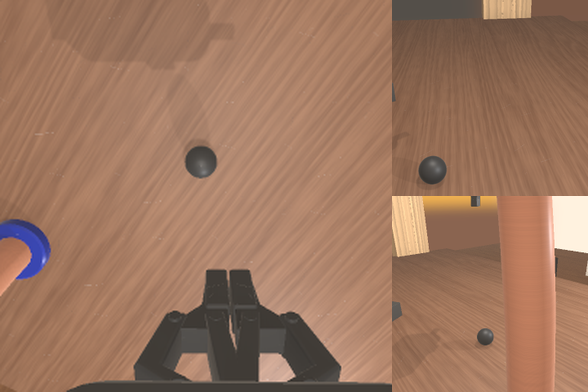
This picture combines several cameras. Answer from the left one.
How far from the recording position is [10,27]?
0.426 m

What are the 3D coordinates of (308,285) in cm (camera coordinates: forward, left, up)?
(53.8, -17.8, -14.0)

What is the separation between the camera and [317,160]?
18.61 inches

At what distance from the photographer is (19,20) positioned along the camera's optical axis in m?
0.424

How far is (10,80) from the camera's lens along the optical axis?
44.6 cm

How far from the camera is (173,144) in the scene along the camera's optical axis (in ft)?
1.538

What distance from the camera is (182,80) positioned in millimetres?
442

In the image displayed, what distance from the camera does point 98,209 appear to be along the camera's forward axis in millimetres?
501

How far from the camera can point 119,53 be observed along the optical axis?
1.420 feet

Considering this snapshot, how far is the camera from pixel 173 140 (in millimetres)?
467
